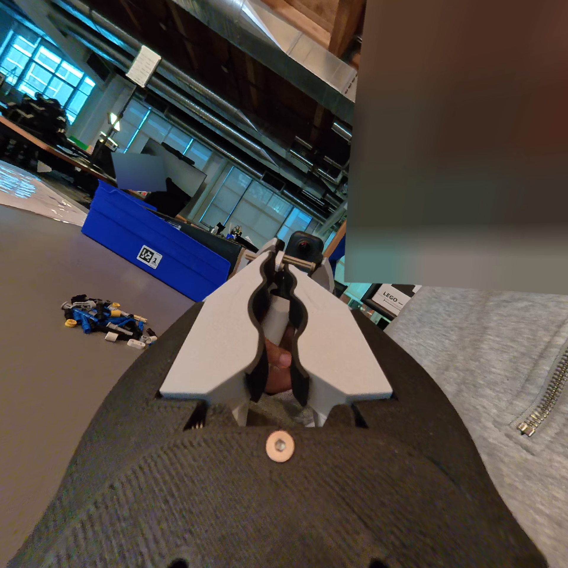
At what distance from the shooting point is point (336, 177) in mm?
4180

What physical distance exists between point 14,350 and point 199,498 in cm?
20.2

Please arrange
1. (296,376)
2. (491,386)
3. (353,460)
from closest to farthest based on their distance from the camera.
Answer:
(353,460) → (296,376) → (491,386)

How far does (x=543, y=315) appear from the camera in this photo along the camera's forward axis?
169 millimetres

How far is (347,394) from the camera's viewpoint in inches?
2.53

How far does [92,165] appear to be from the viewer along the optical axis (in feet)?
7.190

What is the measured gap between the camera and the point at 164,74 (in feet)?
14.522

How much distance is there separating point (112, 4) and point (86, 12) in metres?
0.471

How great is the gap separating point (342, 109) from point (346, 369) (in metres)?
3.055

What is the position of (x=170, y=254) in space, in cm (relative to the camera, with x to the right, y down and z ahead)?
(-21.2, -5.6, 44.6)

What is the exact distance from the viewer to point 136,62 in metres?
2.190

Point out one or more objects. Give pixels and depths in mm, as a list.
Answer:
- blue bin (148, 243): 443 mm
- grey table (46, 307): 213 mm

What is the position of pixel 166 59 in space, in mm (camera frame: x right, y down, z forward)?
(-2052, -3912, 4149)

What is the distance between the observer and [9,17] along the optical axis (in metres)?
4.914

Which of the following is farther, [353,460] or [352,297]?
[352,297]

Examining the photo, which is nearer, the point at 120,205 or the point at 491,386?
the point at 491,386

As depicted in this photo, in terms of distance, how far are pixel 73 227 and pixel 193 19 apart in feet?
15.249

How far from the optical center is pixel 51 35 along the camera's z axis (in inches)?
188.35
